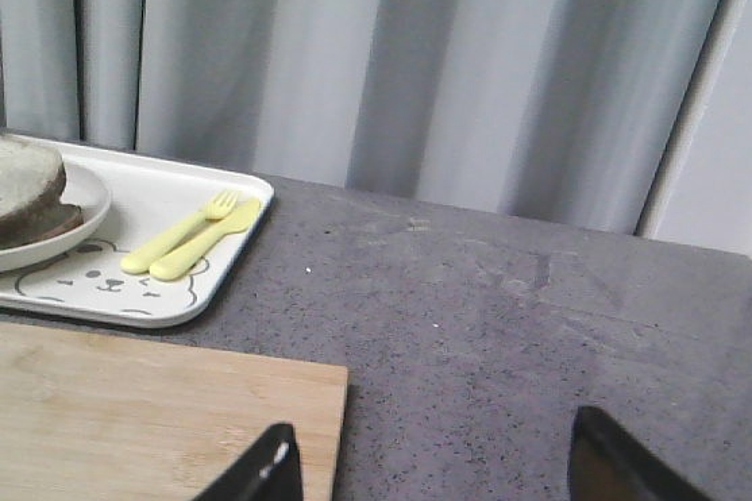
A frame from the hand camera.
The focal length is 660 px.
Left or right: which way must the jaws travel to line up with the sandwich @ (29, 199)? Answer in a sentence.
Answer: From the hand's current position, the sandwich @ (29, 199) is to the left.
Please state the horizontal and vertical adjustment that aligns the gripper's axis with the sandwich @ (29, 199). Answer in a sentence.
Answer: The sideways and vertical offset from the gripper's axis to the sandwich @ (29, 199) is 27.4 cm to the left and 3.4 cm down.
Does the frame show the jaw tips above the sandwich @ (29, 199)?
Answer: No.
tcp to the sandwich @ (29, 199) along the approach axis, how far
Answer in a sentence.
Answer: The fingertips would draw level with the sandwich @ (29, 199) after a forward move of 34.2 cm.
